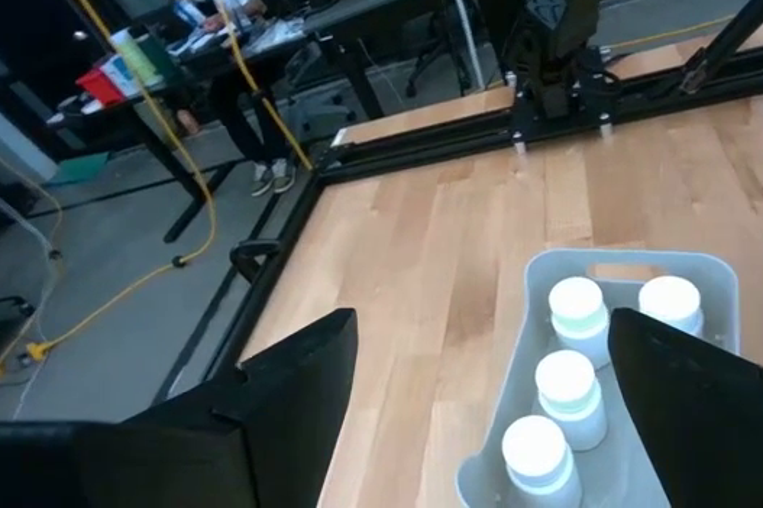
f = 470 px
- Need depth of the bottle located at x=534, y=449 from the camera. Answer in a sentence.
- The estimated depth of the bottle located at x=534, y=449 from the camera is 26.5 cm.
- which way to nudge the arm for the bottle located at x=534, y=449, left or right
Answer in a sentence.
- The bottle located at x=534, y=449 is positioned to the gripper's right.
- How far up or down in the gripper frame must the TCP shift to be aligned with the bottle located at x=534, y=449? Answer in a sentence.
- The TCP, moving up or down in the tool frame to center on the bottle located at x=534, y=449, needs to go 14.0 cm down.
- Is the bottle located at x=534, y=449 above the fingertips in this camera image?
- No.
